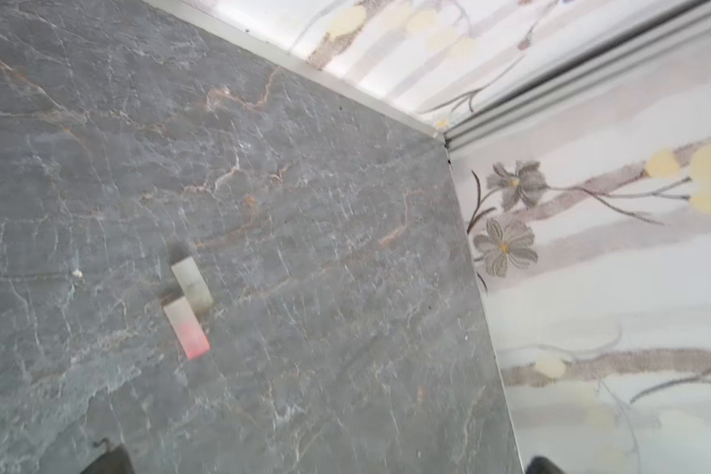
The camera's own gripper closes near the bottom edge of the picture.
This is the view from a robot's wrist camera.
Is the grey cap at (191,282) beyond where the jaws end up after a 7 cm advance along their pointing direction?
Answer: yes
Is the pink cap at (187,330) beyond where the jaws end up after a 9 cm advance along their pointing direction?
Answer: yes
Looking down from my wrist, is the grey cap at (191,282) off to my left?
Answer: yes
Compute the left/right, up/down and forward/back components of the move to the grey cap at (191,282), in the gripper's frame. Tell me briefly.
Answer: It's 84 mm left, 49 mm down and 159 mm forward.
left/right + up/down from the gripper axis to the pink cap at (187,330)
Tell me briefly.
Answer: Move 83 mm left and 68 mm down.
